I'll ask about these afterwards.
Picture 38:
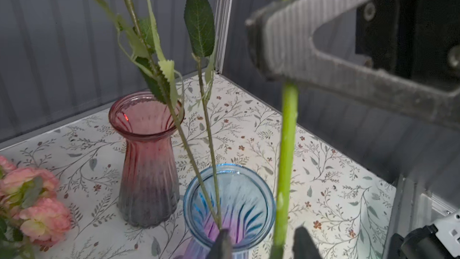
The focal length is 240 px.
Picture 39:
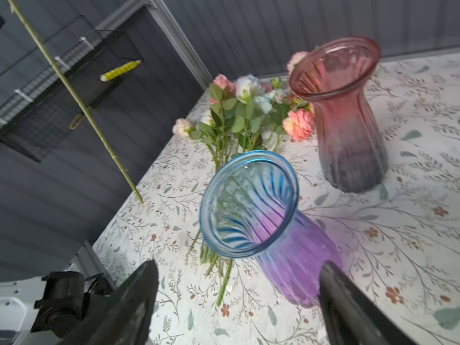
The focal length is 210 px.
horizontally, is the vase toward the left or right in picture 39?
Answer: right
